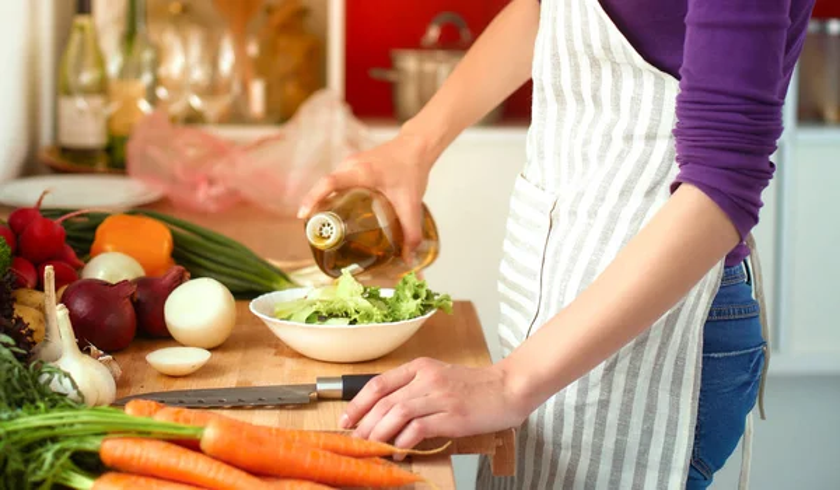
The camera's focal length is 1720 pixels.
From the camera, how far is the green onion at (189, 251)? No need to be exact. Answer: In this image, the depth of the green onion at (189, 251) is roughly 2.0 m.
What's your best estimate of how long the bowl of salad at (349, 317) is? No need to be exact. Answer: The estimated length of the bowl of salad at (349, 317) is 0.2 m.
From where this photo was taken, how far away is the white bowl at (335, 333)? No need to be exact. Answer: Looking through the camera, the white bowl at (335, 333) is about 1.7 m away.
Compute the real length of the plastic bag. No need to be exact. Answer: The length of the plastic bag is about 0.4 m.
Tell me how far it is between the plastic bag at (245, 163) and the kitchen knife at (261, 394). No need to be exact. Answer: Between the plastic bag at (245, 163) and the kitchen knife at (261, 394), the distance is 1.2 m.
